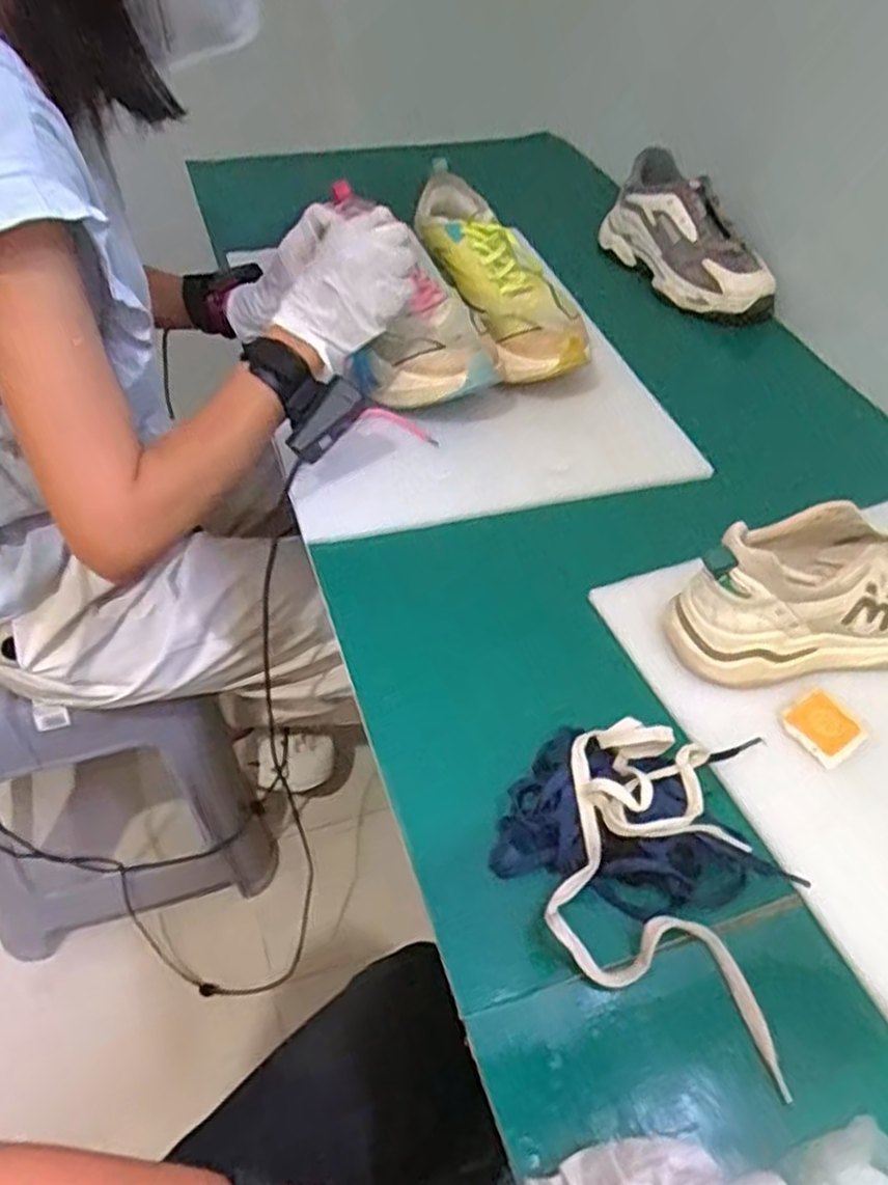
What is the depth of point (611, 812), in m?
0.43
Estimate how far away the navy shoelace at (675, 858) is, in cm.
49.6
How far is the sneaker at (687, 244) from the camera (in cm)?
98.1
